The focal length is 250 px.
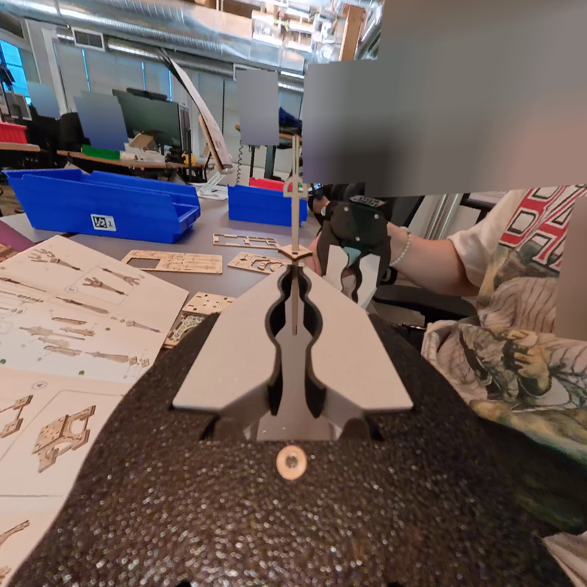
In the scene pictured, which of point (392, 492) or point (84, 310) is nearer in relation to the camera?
point (392, 492)

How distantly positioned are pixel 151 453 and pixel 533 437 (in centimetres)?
30.5

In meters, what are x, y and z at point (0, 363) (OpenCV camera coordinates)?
(-0.230, 0.055, 0.193)

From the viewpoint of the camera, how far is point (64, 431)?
6.52 inches

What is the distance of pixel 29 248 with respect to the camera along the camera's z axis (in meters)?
0.265

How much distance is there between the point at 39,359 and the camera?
0.658 ft

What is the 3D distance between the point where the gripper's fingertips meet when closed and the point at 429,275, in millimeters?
337

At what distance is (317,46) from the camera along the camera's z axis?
415.0cm

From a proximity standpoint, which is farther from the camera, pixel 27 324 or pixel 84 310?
pixel 84 310

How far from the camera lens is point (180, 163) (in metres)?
4.169

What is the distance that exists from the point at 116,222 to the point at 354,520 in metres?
0.618

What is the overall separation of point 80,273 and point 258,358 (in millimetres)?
306

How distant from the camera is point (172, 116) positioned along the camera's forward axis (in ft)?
15.530

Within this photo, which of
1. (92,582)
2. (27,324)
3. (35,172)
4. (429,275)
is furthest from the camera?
(35,172)

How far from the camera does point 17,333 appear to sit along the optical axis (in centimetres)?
20.3

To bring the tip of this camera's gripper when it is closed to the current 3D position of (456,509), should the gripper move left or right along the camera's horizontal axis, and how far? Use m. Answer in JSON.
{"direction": "right", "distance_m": 0.029}

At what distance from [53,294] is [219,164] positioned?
1.058m

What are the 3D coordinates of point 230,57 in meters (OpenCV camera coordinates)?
(-1.260, -4.753, 4.962)

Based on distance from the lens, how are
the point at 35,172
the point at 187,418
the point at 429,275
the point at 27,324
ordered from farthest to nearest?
the point at 35,172 → the point at 429,275 → the point at 27,324 → the point at 187,418

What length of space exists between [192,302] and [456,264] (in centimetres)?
40.0

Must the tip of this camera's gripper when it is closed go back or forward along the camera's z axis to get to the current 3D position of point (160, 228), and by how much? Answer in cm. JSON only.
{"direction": "forward", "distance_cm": 36.4}

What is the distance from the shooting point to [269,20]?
4.083 meters

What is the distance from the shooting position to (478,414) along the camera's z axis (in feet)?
0.840

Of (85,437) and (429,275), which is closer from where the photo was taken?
(85,437)

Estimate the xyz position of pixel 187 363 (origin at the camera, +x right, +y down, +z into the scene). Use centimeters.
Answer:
(-3.3, 2.2, 7.6)

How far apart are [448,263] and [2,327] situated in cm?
53.0

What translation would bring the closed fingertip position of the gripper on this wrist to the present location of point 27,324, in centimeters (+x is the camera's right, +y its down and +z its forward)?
(-22.5, 4.0, 5.6)
